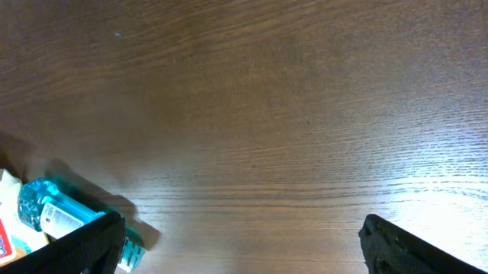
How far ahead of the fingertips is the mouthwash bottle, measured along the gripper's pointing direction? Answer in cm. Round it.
17

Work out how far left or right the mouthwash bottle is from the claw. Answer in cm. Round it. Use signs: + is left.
24

